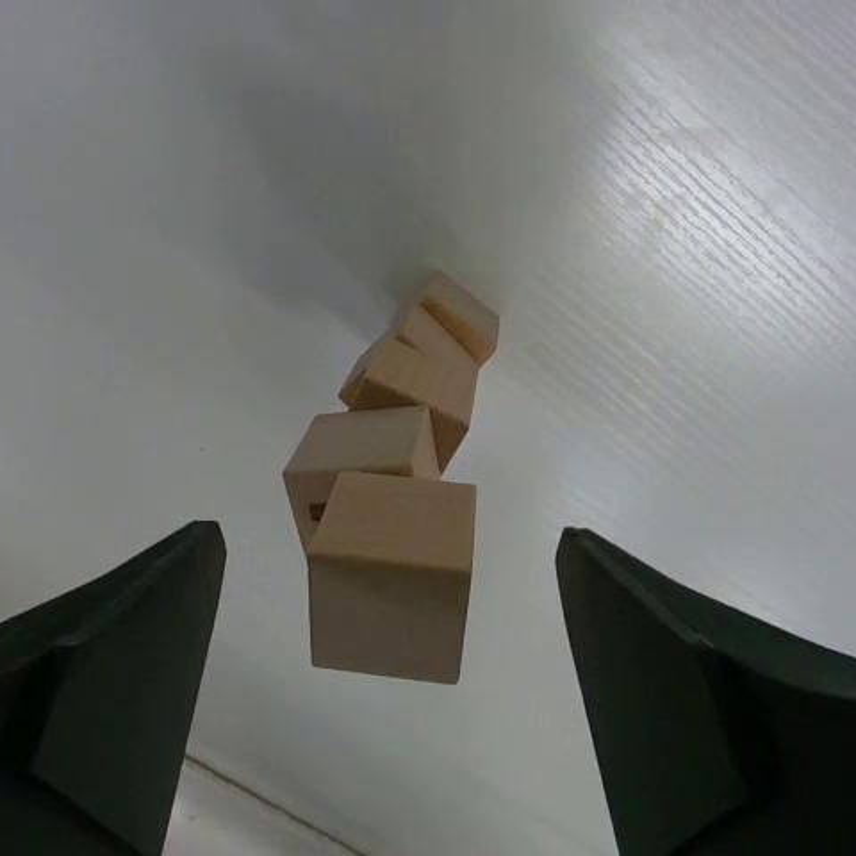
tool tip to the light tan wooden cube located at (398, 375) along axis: 5 centimetres
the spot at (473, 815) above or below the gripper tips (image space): below
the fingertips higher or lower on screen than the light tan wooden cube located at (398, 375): lower
